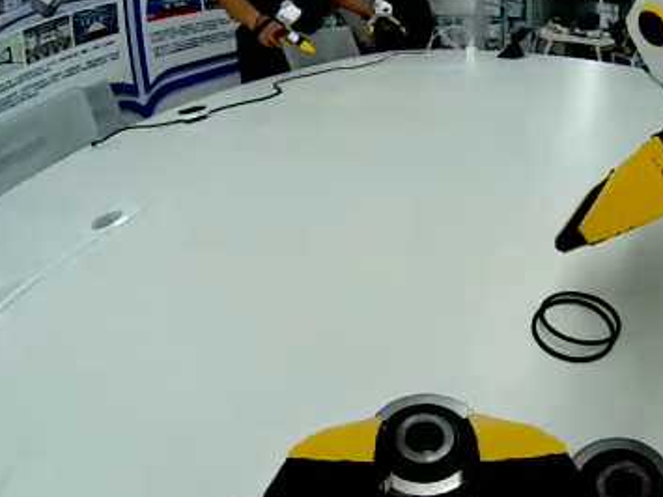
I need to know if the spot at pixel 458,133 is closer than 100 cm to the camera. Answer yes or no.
Yes
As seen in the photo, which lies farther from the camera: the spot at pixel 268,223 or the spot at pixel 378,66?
spot at pixel 378,66
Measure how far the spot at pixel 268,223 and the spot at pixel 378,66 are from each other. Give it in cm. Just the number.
89
